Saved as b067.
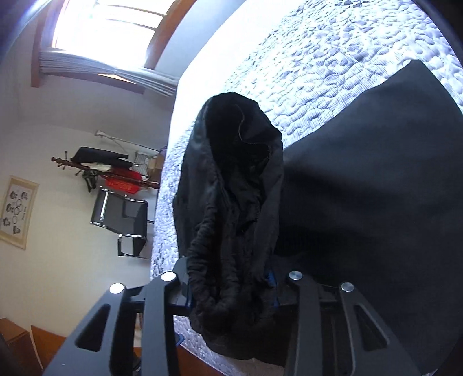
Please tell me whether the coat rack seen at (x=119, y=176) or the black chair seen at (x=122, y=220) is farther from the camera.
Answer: The coat rack.
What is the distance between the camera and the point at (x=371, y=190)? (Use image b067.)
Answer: 0.07 meters.
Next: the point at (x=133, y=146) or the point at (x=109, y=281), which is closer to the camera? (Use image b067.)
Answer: The point at (x=109, y=281).
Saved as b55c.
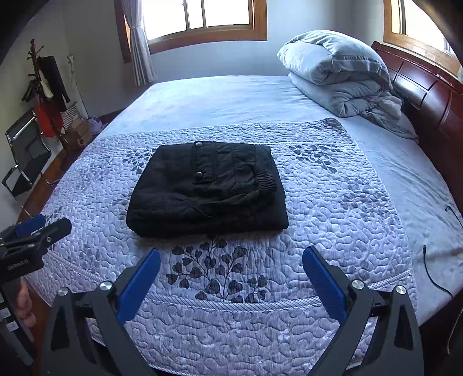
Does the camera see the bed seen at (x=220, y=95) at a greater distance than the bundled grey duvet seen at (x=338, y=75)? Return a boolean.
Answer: True
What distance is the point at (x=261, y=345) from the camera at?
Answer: 0.22 meters.
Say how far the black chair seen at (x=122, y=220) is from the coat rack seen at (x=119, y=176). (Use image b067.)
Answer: 0.59 meters.
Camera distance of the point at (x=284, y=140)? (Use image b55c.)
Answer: 0.60 meters.
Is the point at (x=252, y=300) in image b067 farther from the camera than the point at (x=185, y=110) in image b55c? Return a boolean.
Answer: False
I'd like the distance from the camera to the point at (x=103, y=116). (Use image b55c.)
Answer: 1.97 meters.
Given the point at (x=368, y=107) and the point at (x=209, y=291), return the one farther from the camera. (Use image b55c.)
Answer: The point at (x=368, y=107).
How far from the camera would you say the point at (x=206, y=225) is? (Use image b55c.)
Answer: 0.32 meters.
